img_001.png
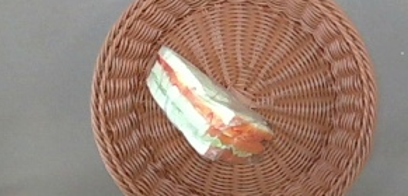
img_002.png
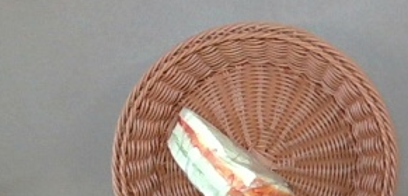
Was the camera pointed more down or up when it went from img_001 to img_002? Up
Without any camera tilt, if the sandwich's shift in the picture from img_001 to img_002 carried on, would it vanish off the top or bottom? Bottom
